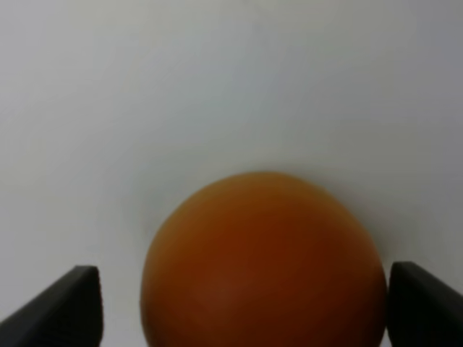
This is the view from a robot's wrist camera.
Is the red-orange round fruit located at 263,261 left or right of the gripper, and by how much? right 0.003 metres
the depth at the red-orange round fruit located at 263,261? about 0.100 metres
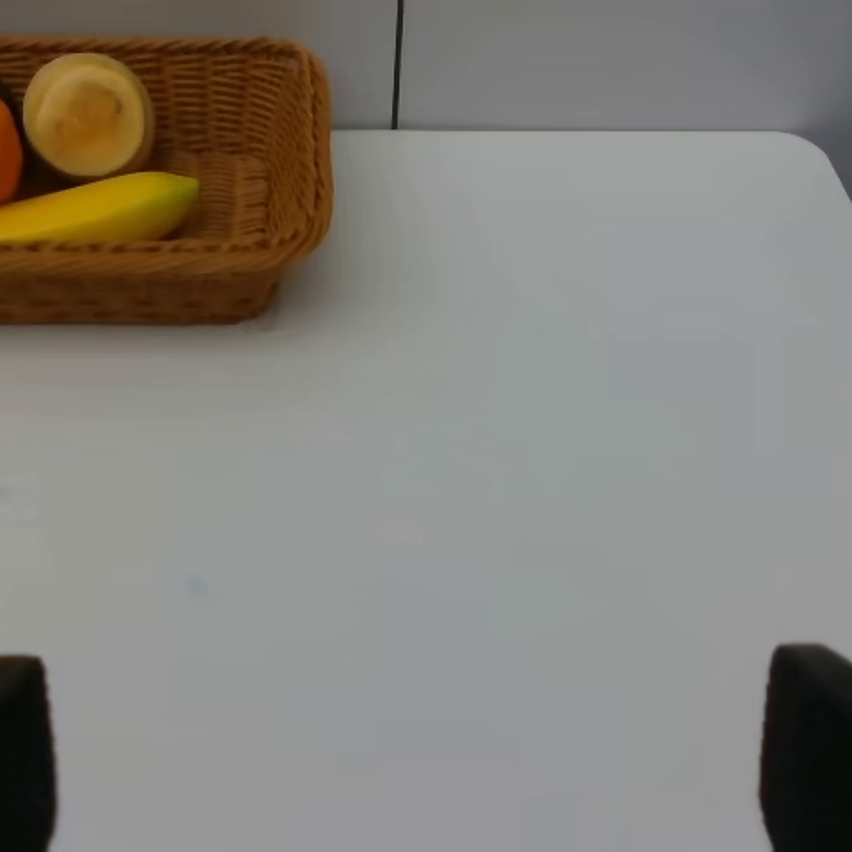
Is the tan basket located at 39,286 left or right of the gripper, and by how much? left 0.162 metres
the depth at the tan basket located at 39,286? about 0.508 metres
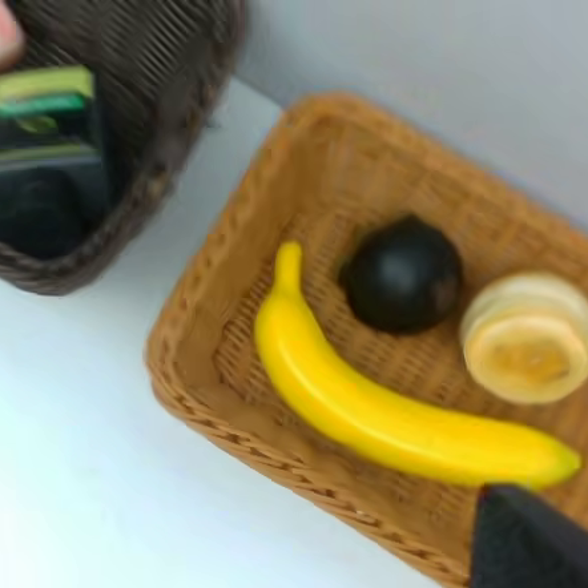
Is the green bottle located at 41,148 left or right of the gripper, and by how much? left 0.076 metres
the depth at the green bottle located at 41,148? about 0.411 metres
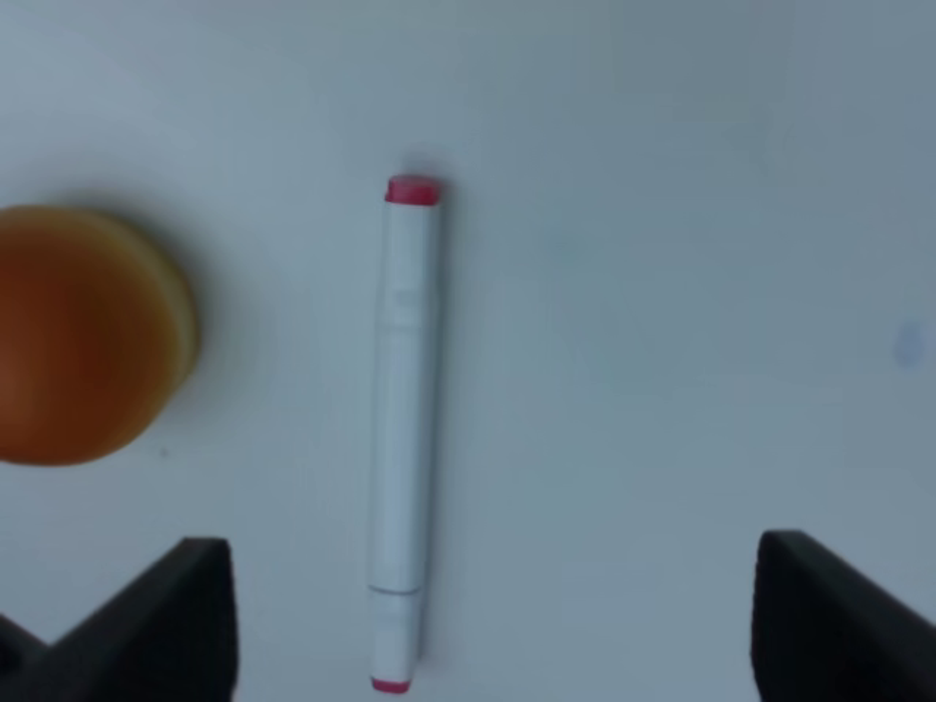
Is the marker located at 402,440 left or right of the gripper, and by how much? left 0.021 metres
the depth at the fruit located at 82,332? about 0.203 metres
